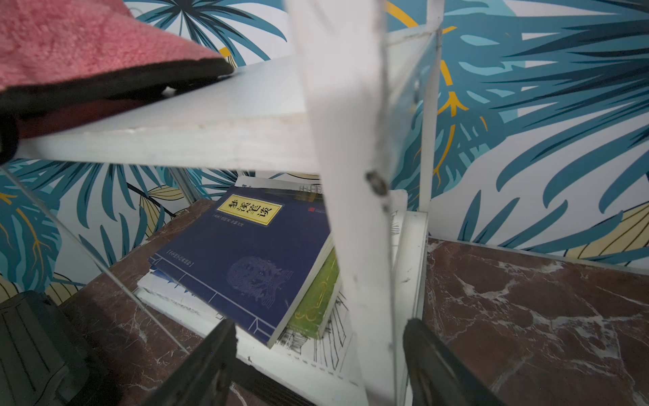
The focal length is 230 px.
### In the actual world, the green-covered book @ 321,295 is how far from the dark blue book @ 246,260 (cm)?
about 8.1 centimetres

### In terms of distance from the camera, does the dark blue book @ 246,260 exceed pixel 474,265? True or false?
false

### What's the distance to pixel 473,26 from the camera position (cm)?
about 30.1 centimetres

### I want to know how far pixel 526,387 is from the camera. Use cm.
about 26.5 centimetres

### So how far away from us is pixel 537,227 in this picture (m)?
about 0.395 metres

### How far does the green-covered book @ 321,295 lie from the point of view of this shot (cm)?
about 18.2 centimetres

